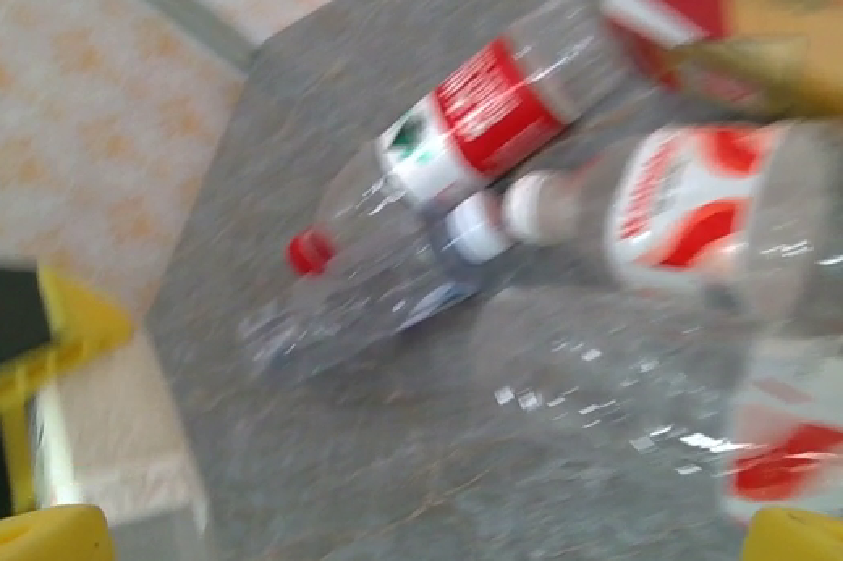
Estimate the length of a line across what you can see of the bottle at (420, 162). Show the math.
Actual size ≈ 22.5 cm
Endpoints: (289, 259), (600, 31)
Apparent size = √((600 − 289)² + (259 − 31)²) = 386 px
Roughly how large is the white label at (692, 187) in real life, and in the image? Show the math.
Actual size ≈ 6.0 cm
Endpoints: (669, 293), (706, 126)
Apparent size = √((706 − 669)² + (293 − 126)²) = 171 px
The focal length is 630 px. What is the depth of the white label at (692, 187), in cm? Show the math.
Depth = focal length × actual size / apparent size = 630 × 6.0 / 171 = 22.1 cm
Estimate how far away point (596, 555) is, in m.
0.245
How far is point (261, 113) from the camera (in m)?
0.669
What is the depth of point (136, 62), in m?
0.727
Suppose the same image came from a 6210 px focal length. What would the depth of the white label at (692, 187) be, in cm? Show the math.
Depth = focal length × actual size / apparent size = 6210 × 6.0 / 171 = 217.9 cm
